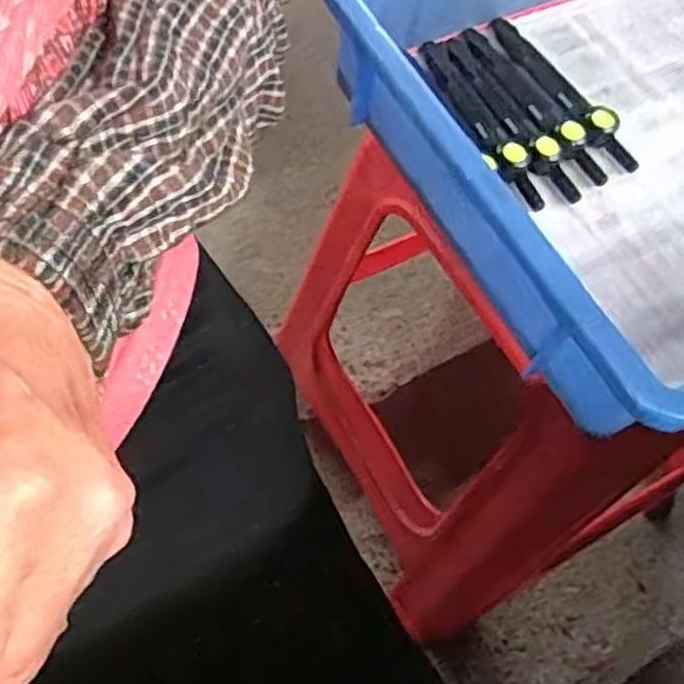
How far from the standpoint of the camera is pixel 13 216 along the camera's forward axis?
0.187 metres

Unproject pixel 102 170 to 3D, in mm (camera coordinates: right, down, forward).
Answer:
(-67, -48, 205)

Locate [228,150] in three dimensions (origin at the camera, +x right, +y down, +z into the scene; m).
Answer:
(-0.041, -0.069, 0.269)

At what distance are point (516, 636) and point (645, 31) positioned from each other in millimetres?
572

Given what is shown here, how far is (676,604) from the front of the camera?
0.836 metres

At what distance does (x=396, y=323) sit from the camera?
3.063ft

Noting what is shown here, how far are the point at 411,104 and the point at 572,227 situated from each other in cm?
12.7

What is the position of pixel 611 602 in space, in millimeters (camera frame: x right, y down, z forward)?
(284, 275, 831)

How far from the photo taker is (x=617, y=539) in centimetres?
86.5

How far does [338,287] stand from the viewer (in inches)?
25.34

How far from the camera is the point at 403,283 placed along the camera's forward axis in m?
0.979

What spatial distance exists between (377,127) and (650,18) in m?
0.244

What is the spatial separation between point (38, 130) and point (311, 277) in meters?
0.474

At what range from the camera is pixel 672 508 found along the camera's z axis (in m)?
0.875

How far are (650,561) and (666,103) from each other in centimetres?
55.8

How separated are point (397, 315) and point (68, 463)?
799 mm

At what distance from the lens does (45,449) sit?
0.149 metres

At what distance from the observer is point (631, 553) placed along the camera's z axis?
85.9cm
